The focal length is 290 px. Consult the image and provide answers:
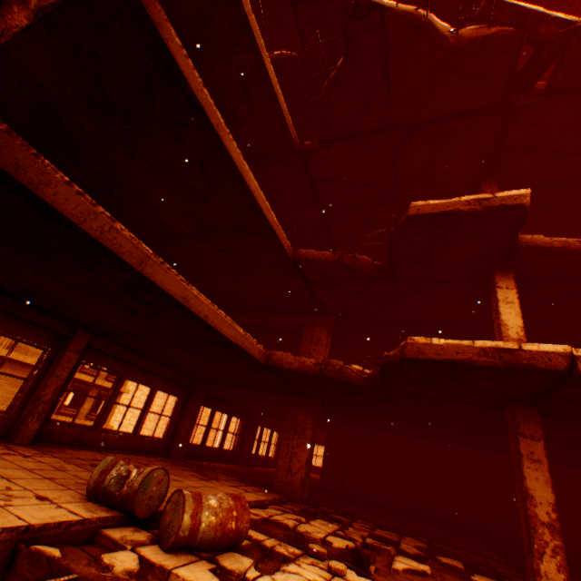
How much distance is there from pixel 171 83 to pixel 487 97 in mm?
6587

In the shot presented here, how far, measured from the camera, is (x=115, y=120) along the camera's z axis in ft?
17.7

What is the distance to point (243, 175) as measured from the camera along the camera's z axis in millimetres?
5934

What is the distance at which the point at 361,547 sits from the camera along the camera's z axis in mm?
5102

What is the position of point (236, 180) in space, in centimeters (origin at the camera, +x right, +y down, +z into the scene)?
(-112, -229, 603)

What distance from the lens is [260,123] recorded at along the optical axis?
8.05 meters

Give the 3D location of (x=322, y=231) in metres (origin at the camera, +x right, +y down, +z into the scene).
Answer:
(1.26, -2.29, 11.34)

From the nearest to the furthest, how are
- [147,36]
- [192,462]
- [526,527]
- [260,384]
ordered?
[147,36] < [526,527] < [260,384] < [192,462]

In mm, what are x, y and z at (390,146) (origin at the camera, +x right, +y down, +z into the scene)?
(2704, -3879, 7832)

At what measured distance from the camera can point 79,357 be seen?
7.37 m

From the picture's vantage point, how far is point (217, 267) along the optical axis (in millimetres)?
9375

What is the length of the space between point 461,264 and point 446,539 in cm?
677

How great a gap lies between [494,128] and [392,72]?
284 centimetres

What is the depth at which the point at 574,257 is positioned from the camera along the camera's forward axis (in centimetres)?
590

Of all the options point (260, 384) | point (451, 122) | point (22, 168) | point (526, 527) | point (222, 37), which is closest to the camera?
point (22, 168)

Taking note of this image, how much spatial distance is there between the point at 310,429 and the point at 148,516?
5795 millimetres

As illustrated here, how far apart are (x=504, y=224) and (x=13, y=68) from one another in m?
9.22

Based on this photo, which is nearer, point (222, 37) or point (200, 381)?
point (222, 37)

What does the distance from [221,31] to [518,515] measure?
11.0 metres

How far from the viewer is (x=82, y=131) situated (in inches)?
227

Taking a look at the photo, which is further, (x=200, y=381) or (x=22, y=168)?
(x=200, y=381)

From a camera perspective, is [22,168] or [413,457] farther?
[413,457]

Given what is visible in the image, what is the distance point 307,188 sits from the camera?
31.7 feet
